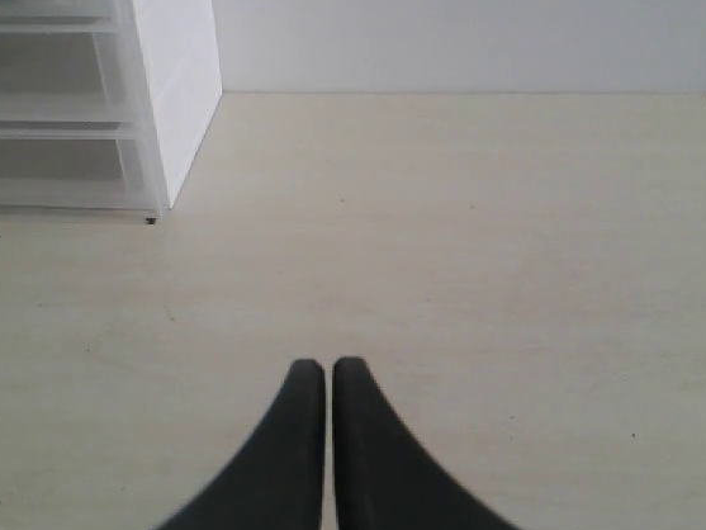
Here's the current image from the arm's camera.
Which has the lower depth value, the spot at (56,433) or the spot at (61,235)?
spot at (56,433)
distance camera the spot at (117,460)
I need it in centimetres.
30.5
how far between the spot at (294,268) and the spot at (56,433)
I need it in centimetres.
17.4
